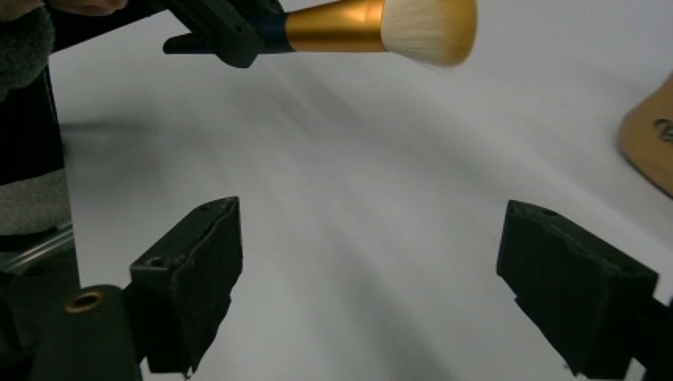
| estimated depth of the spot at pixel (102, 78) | 37 cm |
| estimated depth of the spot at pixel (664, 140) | 17 cm |
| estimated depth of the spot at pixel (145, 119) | 31 cm |
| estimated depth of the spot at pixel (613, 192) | 19 cm |
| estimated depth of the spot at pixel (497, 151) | 22 cm |
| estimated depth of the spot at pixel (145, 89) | 34 cm |
